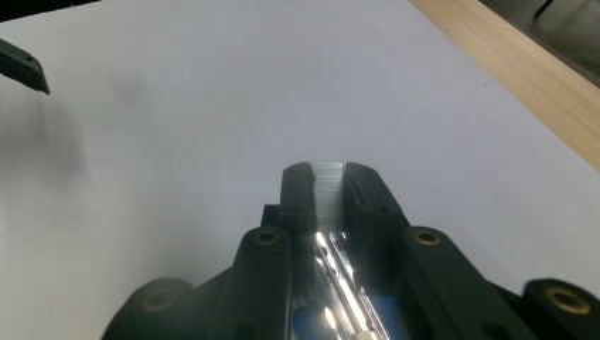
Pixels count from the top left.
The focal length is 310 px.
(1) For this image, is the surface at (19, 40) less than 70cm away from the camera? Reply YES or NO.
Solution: YES
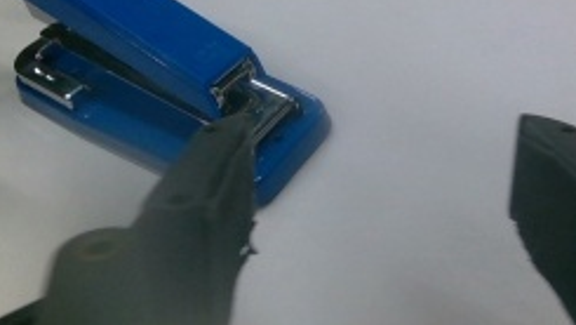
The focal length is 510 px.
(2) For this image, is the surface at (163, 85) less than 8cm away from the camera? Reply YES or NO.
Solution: NO
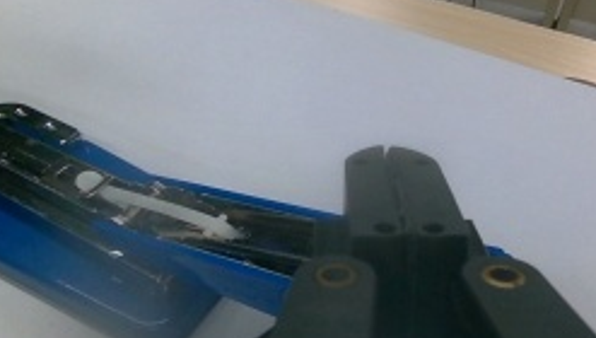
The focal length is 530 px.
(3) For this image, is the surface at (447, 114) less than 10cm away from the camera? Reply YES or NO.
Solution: NO
